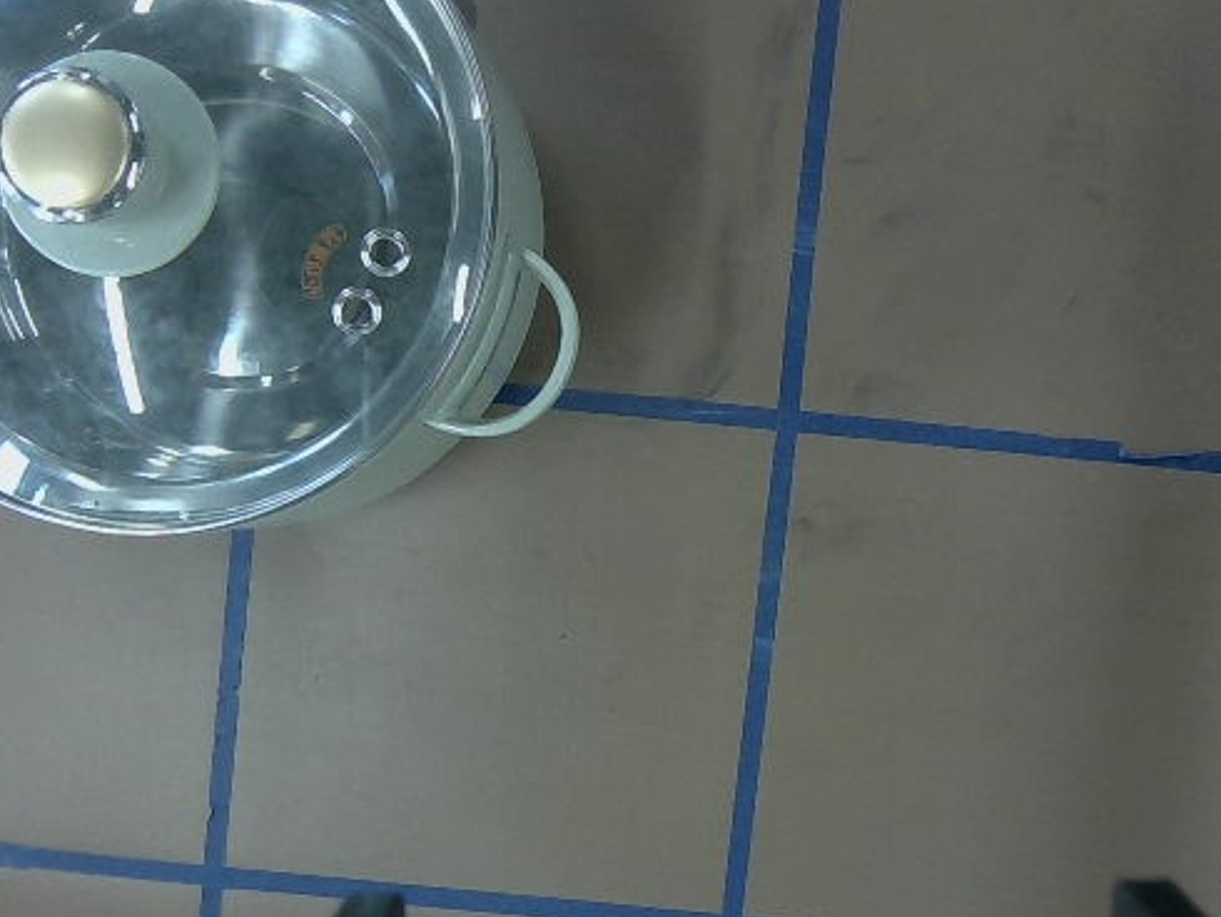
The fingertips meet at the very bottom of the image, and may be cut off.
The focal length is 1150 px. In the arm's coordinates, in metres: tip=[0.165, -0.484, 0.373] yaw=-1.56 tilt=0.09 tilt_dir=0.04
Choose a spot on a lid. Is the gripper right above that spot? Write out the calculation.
Lid: at (232, 375)
Spot straight below the gripper: (696, 609)
Offset right in the image ≈ -0.174 m
Offset up in the image ≈ 0.103 m
Image right, in the arm's axes = (cos(yaw), sin(yaw)) = (cos(-1.56), sin(-1.56)) = (0.011, -1.000)
Image up, in the arm's axes = (-sin(yaw), cos(yaw)) = (1.000, 0.011)
Move = offset right × image right + offset up × image up = -0.174 × (0.011, -1.000) + 0.103 × (1.000, 0.011) = (0.101, 0.175) m
New position = tip + move = (0.165, -0.484) + (0.101, 0.175) = (0.266, -0.309) m
Length of the move = √(0.101² + 0.175²) = 0.202 m
Lined up (within 0.02 m)? 0.202 ≥ 0.02, so no
